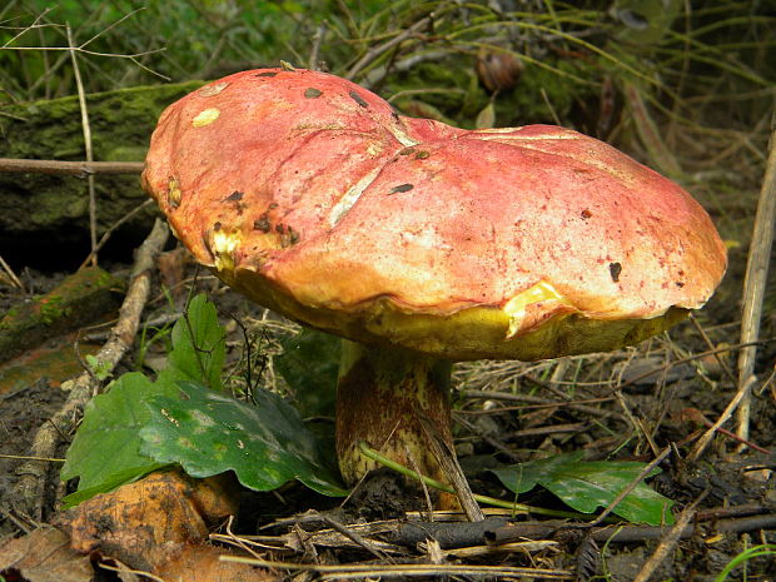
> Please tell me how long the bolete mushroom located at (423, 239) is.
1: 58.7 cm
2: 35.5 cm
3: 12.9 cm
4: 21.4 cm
3
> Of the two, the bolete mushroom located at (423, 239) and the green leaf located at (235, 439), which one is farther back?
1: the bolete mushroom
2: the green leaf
2
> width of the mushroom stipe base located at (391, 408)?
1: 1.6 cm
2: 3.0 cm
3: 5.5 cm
2
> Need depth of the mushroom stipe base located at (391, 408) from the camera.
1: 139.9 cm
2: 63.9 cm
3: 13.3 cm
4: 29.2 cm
4
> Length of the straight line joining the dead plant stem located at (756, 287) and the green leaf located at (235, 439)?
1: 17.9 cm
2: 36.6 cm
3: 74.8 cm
1
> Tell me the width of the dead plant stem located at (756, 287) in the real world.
0.6 cm.
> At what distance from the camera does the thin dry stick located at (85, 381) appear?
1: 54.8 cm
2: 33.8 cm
2
